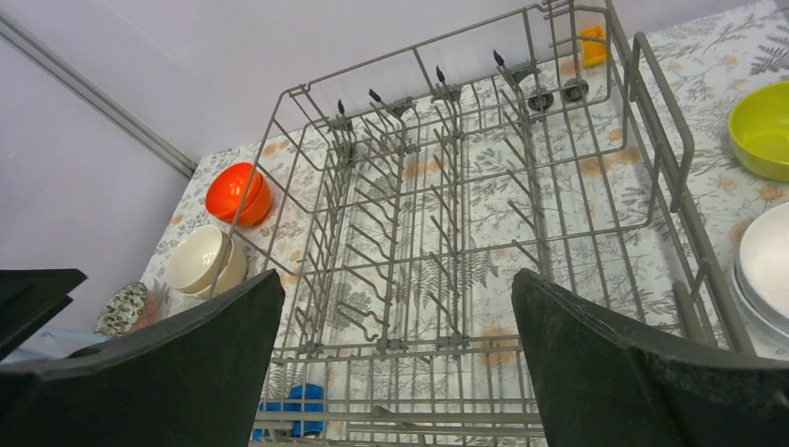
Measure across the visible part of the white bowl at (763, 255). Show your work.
Actual span ~ 7.9 cm
Opposite edges: (762, 215), (762, 316)
Apparent span = 316 - 215 = 101 px
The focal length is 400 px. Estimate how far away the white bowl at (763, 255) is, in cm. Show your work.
Depth = focal length * actual span / apparent span = 400 * 7.9 / 101 = 31.3 cm
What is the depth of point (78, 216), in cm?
78.2
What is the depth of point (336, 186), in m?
0.71
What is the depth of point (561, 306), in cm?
10.4
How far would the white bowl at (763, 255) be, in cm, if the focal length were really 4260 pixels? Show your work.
Depth = focal length * actual span / apparent span = 4260 * 7.9 / 101 = 333.2 cm
